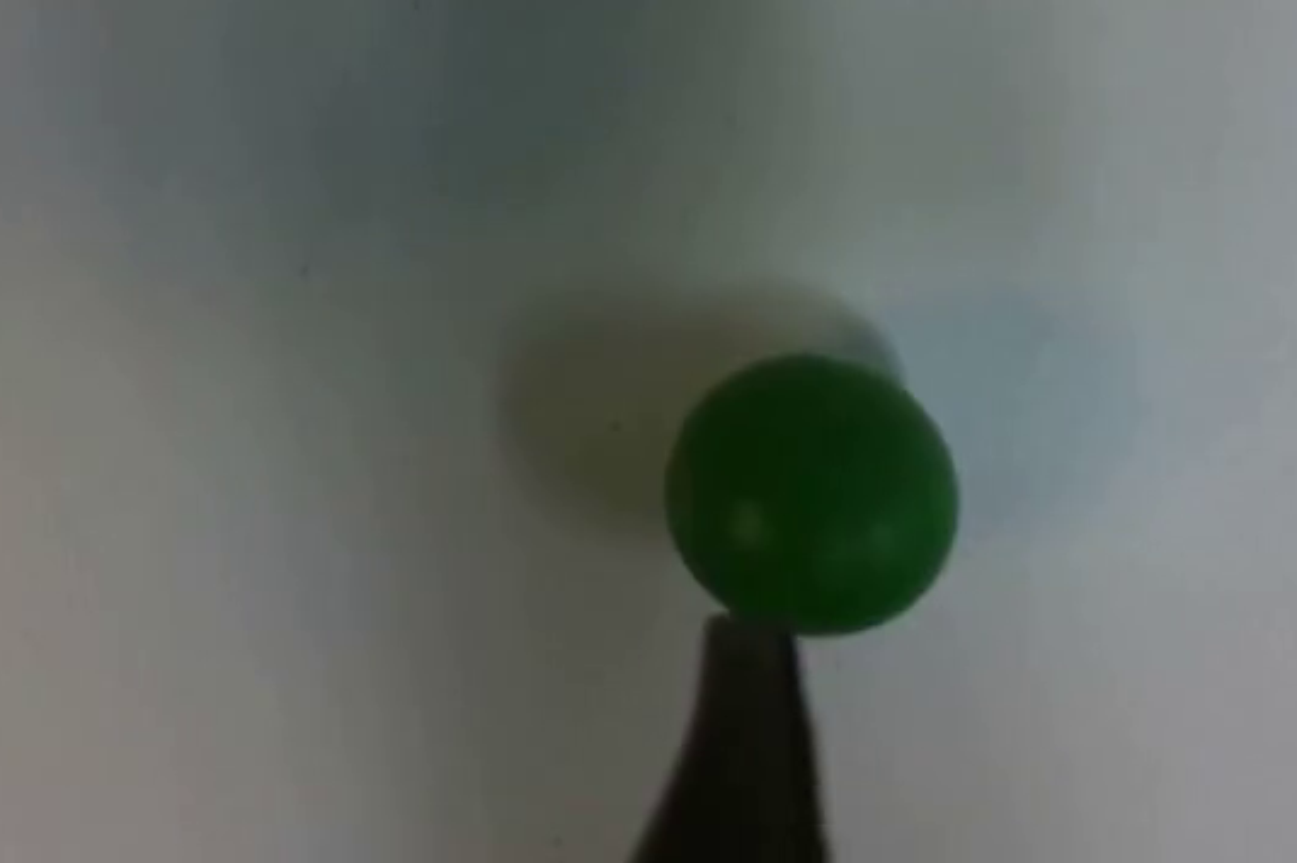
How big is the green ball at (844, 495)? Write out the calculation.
True size ≈ 4.4 cm
Edge pixels: (667, 495), (956, 495)
Apparent size = 956 - 667 = 289 px
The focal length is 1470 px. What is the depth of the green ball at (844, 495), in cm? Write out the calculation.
Depth = focal length · true size / apparent size = 1470 · 4.4 / 289 = 22.4 cm
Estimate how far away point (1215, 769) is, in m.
0.26
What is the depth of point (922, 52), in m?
0.24
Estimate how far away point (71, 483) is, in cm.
26.3
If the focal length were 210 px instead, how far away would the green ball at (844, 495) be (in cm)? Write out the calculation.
Depth = focal length · true size / apparent size = 210 · 4.4 / 289 = 3.2 cm
